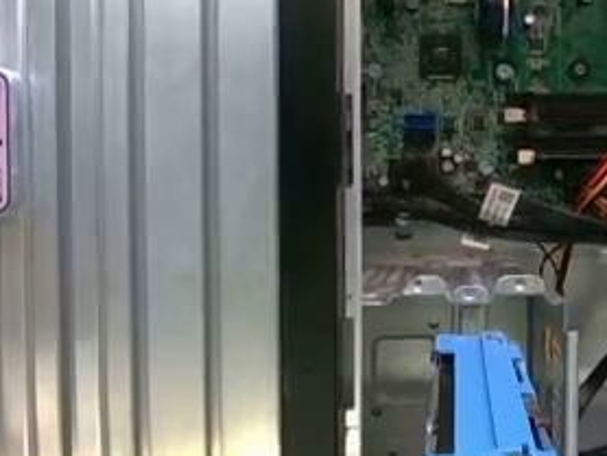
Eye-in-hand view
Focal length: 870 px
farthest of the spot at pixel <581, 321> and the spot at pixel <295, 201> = spot at pixel <581, 321>
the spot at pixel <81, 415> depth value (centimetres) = 49.3
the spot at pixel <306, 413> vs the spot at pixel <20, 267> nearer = spot at pixel <306, 413>
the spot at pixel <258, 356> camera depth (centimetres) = 47.6
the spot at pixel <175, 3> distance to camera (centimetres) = 47.3
